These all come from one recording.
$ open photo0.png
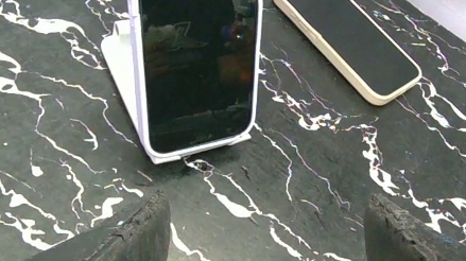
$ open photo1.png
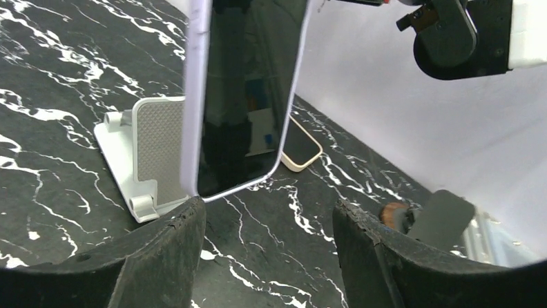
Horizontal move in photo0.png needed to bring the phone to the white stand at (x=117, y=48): left.
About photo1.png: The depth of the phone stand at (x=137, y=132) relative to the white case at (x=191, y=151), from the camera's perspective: farther.
